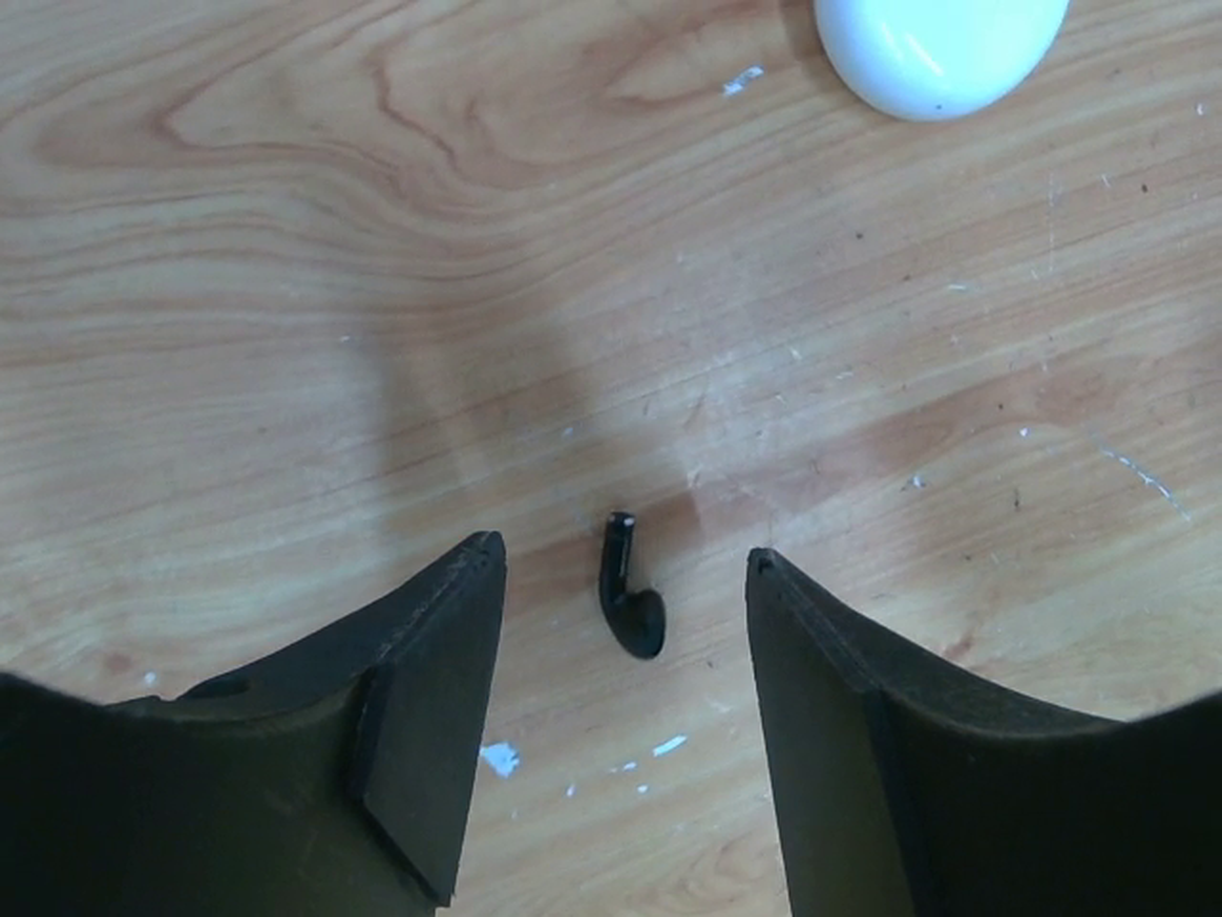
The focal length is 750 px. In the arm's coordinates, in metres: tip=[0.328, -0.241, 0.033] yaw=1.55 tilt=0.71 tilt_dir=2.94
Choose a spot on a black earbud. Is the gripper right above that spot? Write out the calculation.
Black earbud: at (634, 612)
Going straight down, the gripper lands at: (608, 534)
Error right in the image ≈ 0.005 m
Error up in the image ≈ -0.018 m
Image right, in the arm's axes = (cos(yaw), sin(yaw)) = (cos(1.55), sin(1.55)) = (0.021, 1.000)
Image up, in the arm's axes = (-sin(yaw), cos(yaw)) = (-1.000, 0.021)
Move = error right × image right + error up × image up = 0.005 × (0.021, 1.000) + (-0.018) × (-1.000, 0.021) = (0.018, 0.005) m
New position = tip + move = (0.328, -0.241) + (0.018, 0.005) = (0.346, -0.236) m
Length of the move = √(0.018² + 0.005²) = 0.019 m
Lined up (within 0.02 m)? 0.019 < 0.02, so yes
